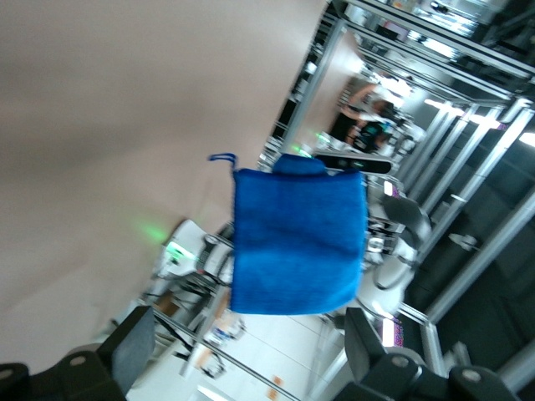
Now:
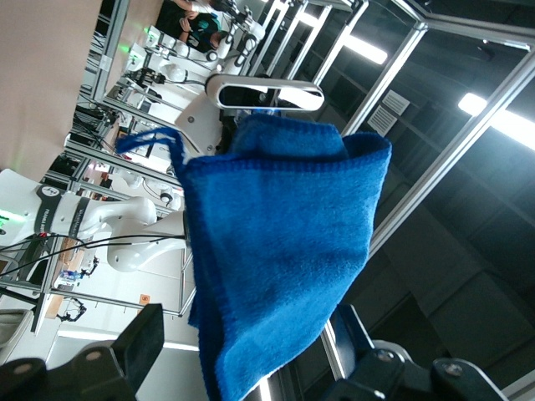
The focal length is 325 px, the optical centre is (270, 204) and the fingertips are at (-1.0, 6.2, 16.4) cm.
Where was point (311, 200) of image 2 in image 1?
[304, 201]
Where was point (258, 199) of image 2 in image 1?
[274, 196]
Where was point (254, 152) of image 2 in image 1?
[278, 172]
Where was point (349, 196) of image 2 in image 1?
[328, 201]
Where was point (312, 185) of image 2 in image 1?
[303, 191]
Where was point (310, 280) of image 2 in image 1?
[296, 246]
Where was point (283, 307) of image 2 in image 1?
[271, 252]
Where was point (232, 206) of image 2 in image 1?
[257, 195]
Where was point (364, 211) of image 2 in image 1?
[344, 215]
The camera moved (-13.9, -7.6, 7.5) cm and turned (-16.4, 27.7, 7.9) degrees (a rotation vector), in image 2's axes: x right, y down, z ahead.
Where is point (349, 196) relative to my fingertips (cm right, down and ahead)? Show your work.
In image 1: (328, 201)
Lens distortion: small
Without the rotation = (328, 201) rotated by (16.4, -27.7, -7.9) degrees = (157, 105)
Shift in x = 157 - 349 = -192 px
Pixels from centre = 157 - 270 = -113 px
Depth = (focal length × move right - pixels from centre × move ahead) / shift = (325 × (-13.9) - (-113) × 7.5) / (-192) = (-4517.5 - (-847.5)) / (-192) = -3670 / (-192) = 19.1 cm
Right of the camera = (x - centre x) × depth / focal length = (349 - 270) × 19.1 / 325 = 4.6 cm
Down from the camera = (y - centre y) × depth / focal length = (196 - 204) × 19.1 / 325 = -0.5 cm
From the fingertips = (right, down, depth) - fingertips = (4.6, -0.5, 19.1) - (-1.0, 6.2, 16.4) = (5.6, -6.7, 2.7) cm
Would the fingertips close on that exact spot? no
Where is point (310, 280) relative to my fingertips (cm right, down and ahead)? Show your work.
In image 1: (296, 246)
Lens distortion: small
Without the rotation = (296, 246) rotated by (16.4, -27.7, -7.9) degrees = (130, 158)
Shift in x = 130 - 310 = -180 px
Pixels from centre = 130 - 270 = -140 px
Depth = (focal length × move right - pixels from centre × move ahead) / shift = (325 × (-13.9) - (-140) × 7.5) / (-180) = (-4517.5 - (-1050)) / (-180) = -3467.5 / (-180) = 19.3 cm
Right of the camera = (x - centre x) × depth / focal length = (310 - 270) × 19.3 / 325 = 2.4 cm
Down from the camera = (y - centre y) × depth / focal length = (280 - 204) × 19.3 / 325 = 4.5 cm
From the fingertips = (right, down, depth) - fingertips = (2.4, 4.5, 19.3) - (-1.0, 6.2, 16.4) = (3.4, -1.7, 2.9) cm
Would the fingertips close on that exact spot? no
